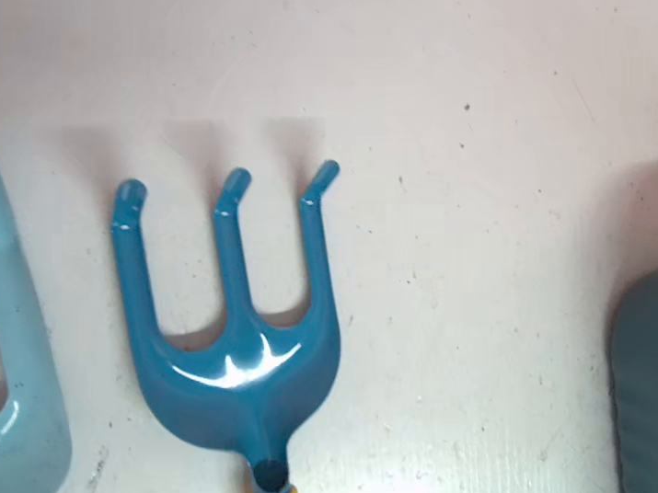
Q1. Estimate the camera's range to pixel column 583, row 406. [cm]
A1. Roughly 30.7 cm.

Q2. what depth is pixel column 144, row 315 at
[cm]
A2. About 21.4 cm.

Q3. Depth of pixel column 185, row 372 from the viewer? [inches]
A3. Somewhere near 8.5 in.

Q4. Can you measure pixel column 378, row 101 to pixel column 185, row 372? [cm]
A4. Approximately 12.2 cm.

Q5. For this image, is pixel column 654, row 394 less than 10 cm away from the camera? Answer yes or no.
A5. No.

